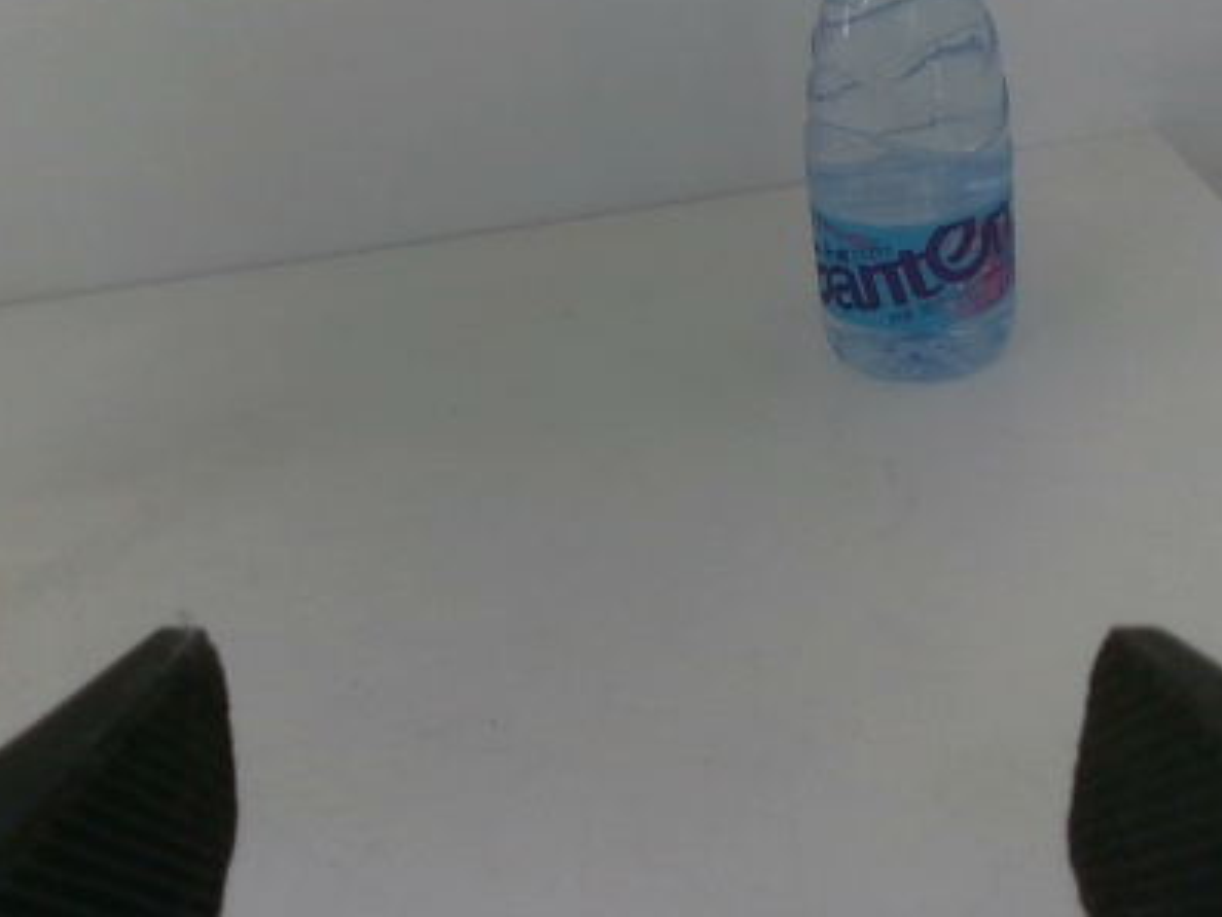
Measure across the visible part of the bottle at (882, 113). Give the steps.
Actual size ~ 6.1 cm
Endpoints: (811, 116), (1008, 110)
Size in the image = sqrt((1008 - 811)**2 + (116 - 110)**2) = 197 px
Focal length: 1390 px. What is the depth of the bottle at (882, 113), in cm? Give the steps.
Depth = focal length * actual size / size in the image = 1390 * 6.1 / 197 = 43.0 cm
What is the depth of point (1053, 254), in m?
0.532
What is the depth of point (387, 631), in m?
0.398
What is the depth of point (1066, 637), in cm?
35.2
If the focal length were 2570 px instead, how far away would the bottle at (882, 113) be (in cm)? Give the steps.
Depth = focal length * actual size / size in the image = 2570 * 6.1 / 197 = 79.6 cm
